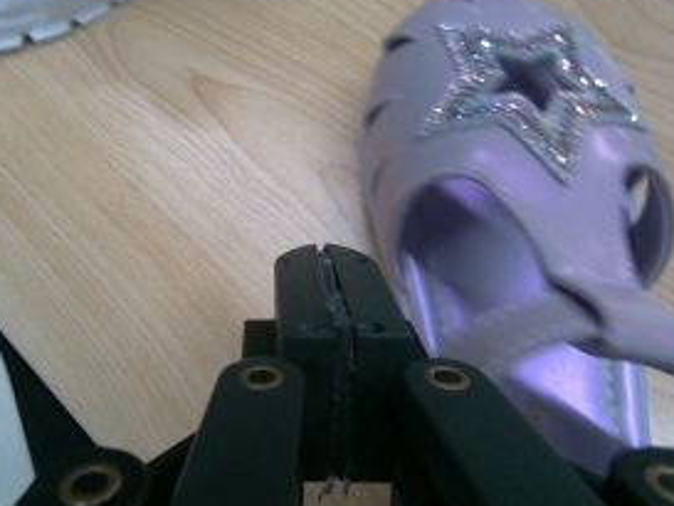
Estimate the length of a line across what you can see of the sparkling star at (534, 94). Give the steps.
Physical span ≈ 3.9 cm
Edges: (458, 69), (633, 127)
Apparent span = √((633 - 458)² + (127 - 69)²) = 184 px
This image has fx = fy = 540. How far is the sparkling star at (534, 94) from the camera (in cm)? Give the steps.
Depth = focal length · physical span / apparent span = 540 · 3.9 / 184 = 11.4 cm
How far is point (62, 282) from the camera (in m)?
0.166
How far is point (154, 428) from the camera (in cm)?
14.9
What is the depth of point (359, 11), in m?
0.187
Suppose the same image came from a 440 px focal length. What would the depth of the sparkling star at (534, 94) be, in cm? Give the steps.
Depth = focal length · physical span / apparent span = 440 · 3.9 / 184 = 9.3 cm
